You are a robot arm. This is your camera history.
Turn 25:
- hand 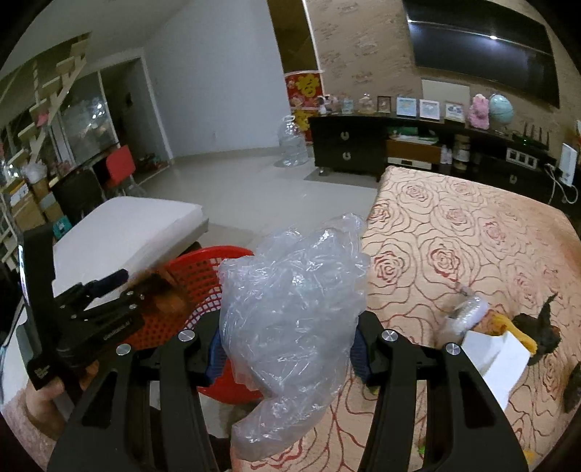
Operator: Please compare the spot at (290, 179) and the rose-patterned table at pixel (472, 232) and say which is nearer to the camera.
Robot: the rose-patterned table at pixel (472, 232)
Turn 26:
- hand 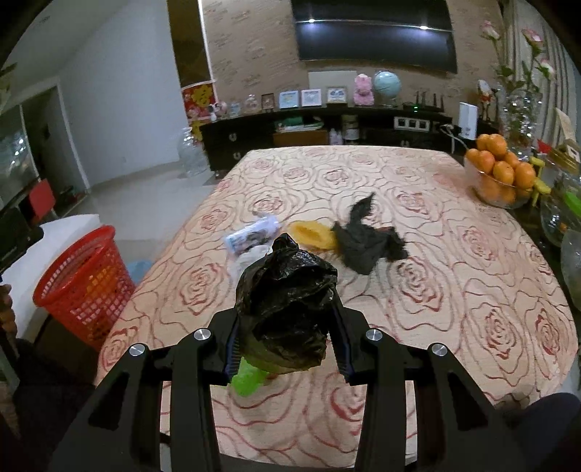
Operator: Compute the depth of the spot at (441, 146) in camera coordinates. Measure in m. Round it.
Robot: roughly 1.1 m
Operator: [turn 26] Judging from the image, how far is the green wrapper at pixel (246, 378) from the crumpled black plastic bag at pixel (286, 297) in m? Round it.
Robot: roughly 0.1 m
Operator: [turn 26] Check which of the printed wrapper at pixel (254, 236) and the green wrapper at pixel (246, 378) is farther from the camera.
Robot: the printed wrapper
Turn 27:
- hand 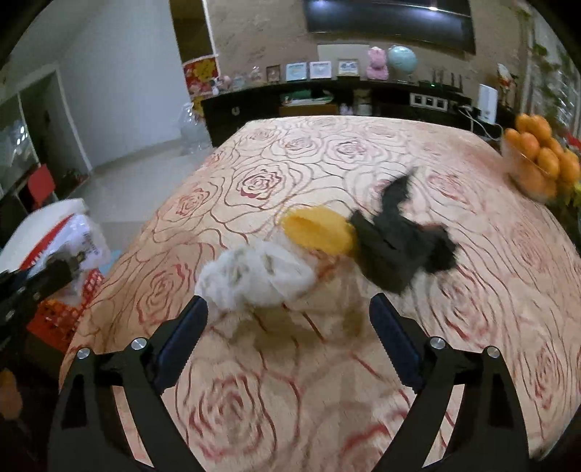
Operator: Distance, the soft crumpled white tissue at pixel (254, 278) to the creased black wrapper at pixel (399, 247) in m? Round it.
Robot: roughly 0.1 m
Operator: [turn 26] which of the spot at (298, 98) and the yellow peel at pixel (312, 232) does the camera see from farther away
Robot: the spot at (298, 98)
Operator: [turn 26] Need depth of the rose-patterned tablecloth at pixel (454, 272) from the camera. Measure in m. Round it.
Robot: roughly 0.2 m
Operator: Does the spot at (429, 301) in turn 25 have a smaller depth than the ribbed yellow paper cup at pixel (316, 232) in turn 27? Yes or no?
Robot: no
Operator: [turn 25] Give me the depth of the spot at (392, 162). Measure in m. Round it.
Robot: roughly 1.3 m
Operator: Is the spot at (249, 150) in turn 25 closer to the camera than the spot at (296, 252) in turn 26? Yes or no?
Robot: no
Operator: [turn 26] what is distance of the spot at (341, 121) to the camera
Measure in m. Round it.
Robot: roughly 1.4 m
